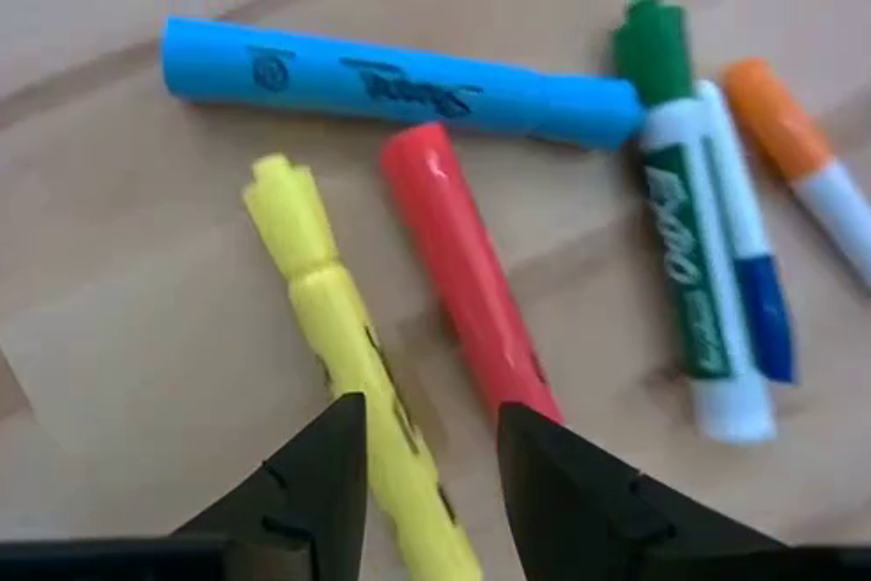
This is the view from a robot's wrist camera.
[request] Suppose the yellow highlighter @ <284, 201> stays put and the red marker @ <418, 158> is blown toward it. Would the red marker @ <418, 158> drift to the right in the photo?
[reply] no
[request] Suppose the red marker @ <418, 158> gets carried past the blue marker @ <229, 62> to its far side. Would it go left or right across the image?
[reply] left
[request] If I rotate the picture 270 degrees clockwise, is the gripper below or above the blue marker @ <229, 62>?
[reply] above
